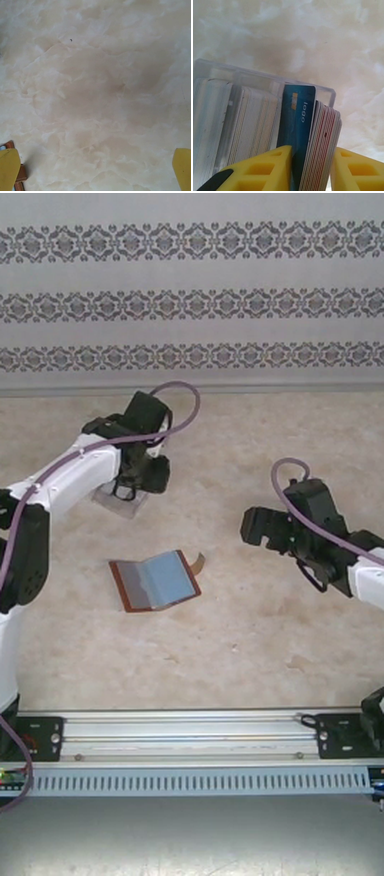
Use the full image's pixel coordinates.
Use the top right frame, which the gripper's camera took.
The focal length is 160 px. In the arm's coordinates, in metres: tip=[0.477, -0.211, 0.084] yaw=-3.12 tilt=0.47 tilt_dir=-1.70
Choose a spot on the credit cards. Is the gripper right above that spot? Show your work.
Credit cards: at (299, 119)
Where the gripper would land: (311, 153)
Offset right in the image ~ -0.008 m
Offset up in the image ~ 0.020 m
Image right, in the arm's axes = (cos(yaw), sin(yaw)) = (cos(-3.12), sin(-3.12)) = (-1.000, -0.022)
Image up, in the arm's axes = (-sin(yaw), cos(yaw)) = (0.022, -1.000)
Move = offset right * image right + offset up * image up = -0.008 * (-1.000, -0.022) + 0.020 * (0.022, -1.000) = (0.008, -0.020) m
Target = tip + move = (0.477, -0.211) + (0.008, -0.020) = (0.485, -0.231) m
Length of the move = sqrt(0.008**2 + (-0.020)**2) = 0.022 m
Lined up (within 0.02 m)? 0.022 >= 0.02, so no
